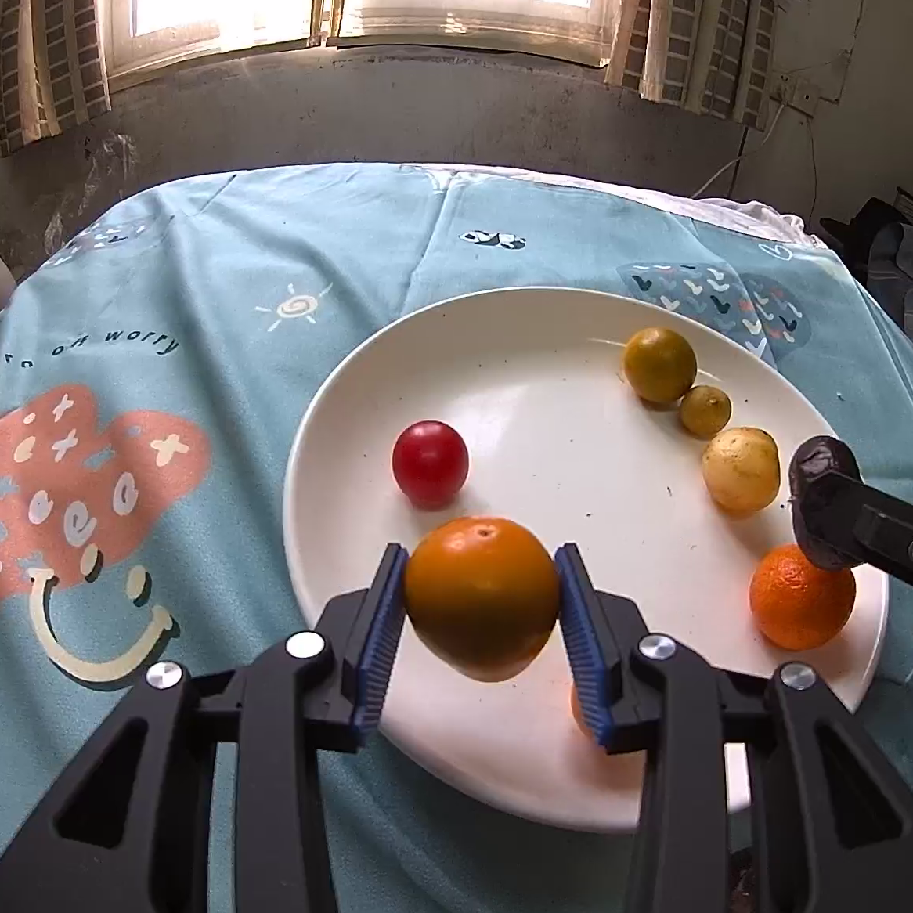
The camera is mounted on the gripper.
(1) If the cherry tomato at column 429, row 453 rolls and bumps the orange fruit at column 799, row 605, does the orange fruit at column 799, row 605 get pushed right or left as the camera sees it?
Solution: right
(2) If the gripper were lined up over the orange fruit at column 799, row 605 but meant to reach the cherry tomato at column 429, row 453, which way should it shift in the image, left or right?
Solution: left
